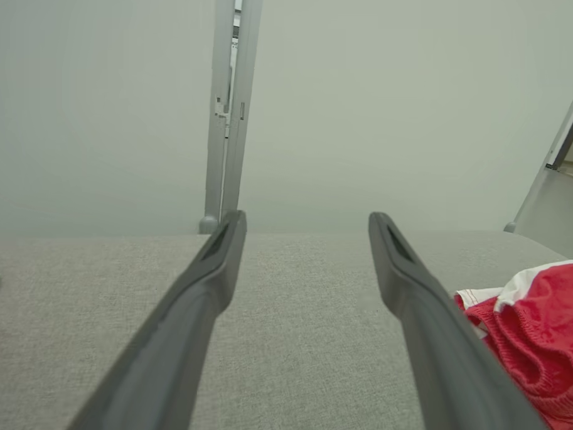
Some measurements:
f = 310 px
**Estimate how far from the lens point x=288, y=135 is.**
It's 26.8 in away.

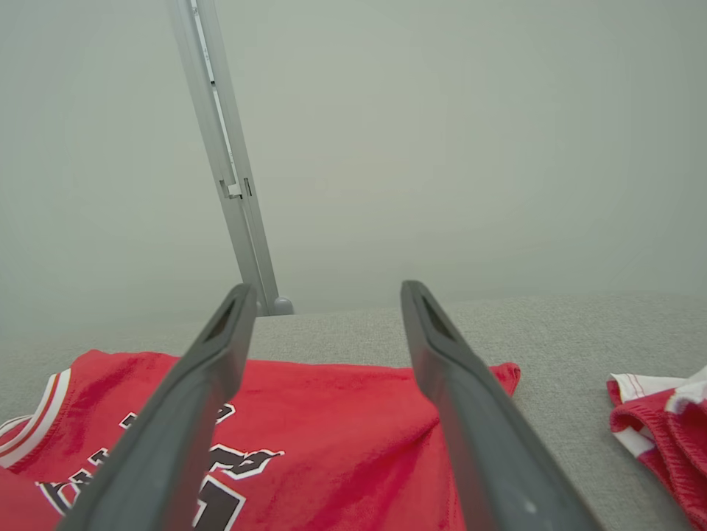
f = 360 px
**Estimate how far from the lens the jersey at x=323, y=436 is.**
It's 10.1 in away.

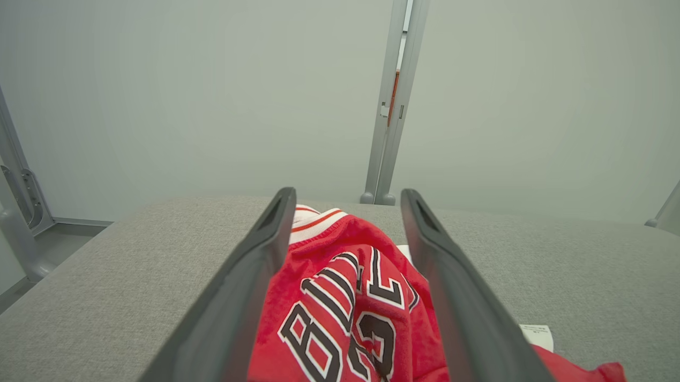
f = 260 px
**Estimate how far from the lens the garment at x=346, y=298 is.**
It's 7.0 in away.

